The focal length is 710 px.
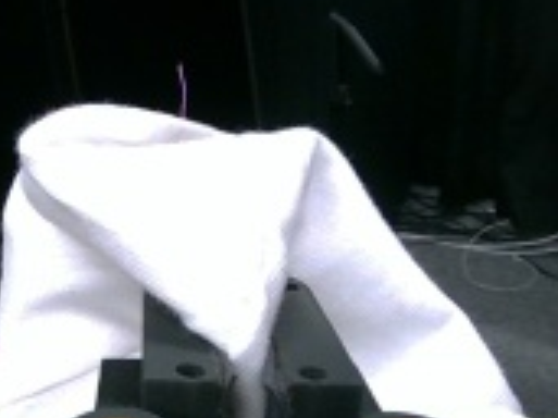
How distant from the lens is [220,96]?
4.943 ft

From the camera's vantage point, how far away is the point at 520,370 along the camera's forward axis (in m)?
1.57

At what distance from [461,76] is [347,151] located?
1.547ft

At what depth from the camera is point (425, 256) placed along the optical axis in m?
2.01

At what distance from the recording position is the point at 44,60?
57.42 inches

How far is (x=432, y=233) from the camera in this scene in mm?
2121

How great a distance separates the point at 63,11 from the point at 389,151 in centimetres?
93.9

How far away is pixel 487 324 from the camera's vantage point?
5.654ft

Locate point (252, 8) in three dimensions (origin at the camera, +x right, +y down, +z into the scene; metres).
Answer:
(-0.056, -0.384, 1.414)

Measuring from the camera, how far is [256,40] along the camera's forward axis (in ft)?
4.73

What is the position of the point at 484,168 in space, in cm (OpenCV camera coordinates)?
(55.5, -10.7, 210.7)

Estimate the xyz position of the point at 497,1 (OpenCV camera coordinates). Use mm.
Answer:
(521, -502, 1903)

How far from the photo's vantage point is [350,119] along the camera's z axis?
1.67 meters

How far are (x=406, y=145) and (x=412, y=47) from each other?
10.96 inches

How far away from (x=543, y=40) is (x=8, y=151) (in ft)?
4.22

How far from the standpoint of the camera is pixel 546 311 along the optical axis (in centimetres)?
176.1
